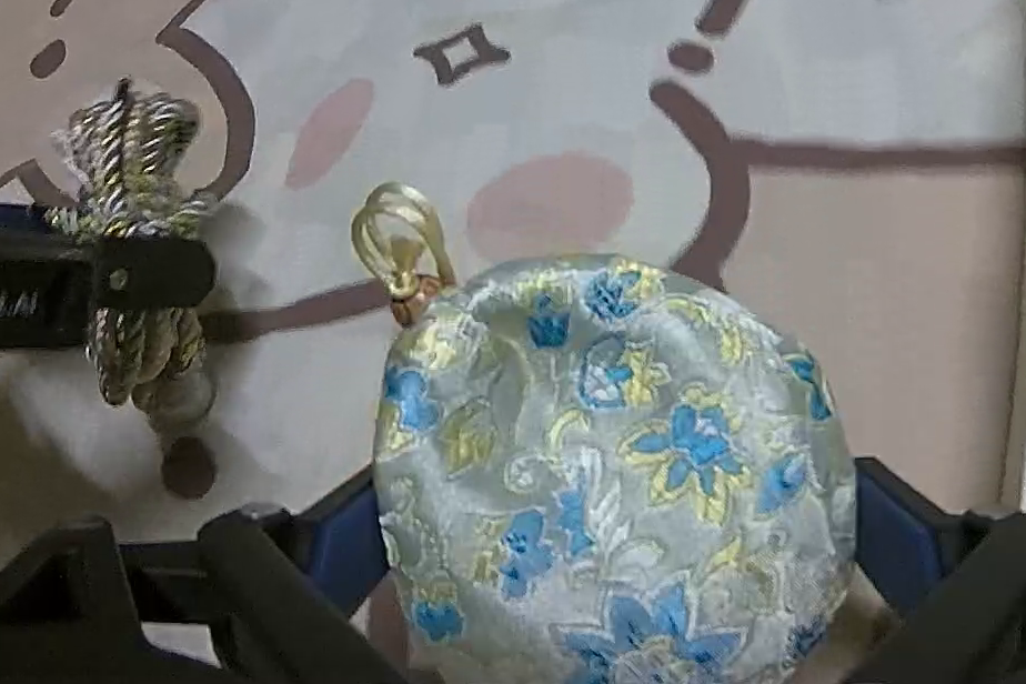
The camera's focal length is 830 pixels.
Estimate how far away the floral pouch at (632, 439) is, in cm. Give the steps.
Physical span ≈ 7.1 cm
Endpoints: (374, 439), (843, 439)
Apparent span = 843 - 374 = 469 px
Depth = focal length · physical span / apparent span = 830 · 7.1 / 469 = 12.6 cm
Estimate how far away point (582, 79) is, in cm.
27.2
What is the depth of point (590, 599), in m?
0.11
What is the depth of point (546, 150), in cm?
26.1
